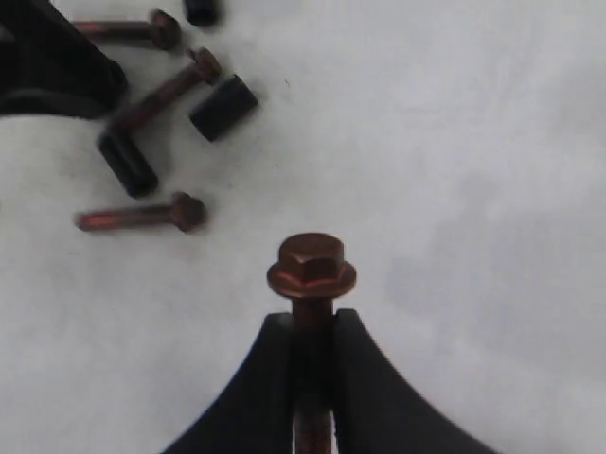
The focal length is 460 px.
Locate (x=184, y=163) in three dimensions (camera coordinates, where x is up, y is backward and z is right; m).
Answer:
(0.024, -0.257, -0.068)

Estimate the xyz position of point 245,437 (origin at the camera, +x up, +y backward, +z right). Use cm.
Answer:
(-3.4, -6.9, -0.9)

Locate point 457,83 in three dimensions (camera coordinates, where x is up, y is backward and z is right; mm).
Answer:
(61, -231, 74)

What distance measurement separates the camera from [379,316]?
225 mm

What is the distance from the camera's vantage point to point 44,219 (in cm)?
27.0

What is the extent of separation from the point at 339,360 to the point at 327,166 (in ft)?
0.508

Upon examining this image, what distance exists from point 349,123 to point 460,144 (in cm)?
5.6

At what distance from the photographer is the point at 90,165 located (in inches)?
10.56

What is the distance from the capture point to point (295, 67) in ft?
0.817

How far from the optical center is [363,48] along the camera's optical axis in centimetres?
24.2

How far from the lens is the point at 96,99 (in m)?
0.233

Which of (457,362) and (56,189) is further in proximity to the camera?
(56,189)

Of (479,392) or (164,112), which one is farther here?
(164,112)

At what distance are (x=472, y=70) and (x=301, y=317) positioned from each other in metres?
0.180

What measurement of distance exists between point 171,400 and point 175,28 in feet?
0.656

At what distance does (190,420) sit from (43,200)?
0.150 m

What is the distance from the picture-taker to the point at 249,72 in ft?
0.834

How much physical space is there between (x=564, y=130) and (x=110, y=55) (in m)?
0.247

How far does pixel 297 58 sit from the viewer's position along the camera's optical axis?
0.818 feet

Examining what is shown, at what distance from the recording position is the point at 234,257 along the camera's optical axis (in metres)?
0.244
